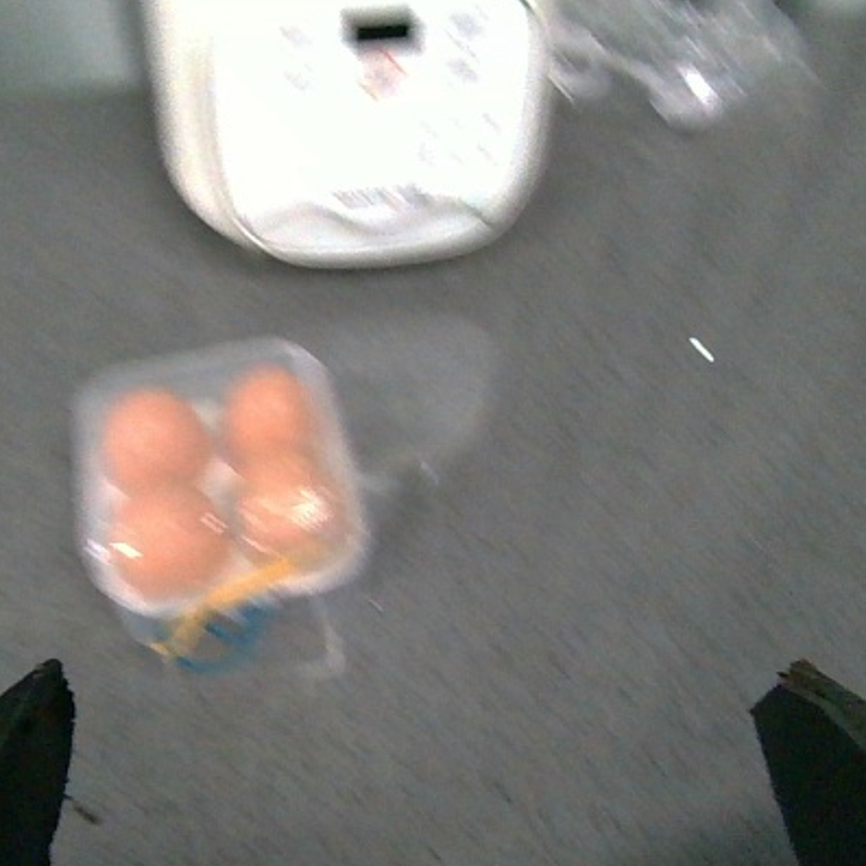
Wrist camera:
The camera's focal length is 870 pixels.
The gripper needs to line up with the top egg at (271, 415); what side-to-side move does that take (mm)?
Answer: Something like 33 mm to the left.
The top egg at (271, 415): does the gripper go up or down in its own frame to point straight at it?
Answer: Move down.
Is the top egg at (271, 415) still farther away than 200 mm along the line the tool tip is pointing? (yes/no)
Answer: Yes
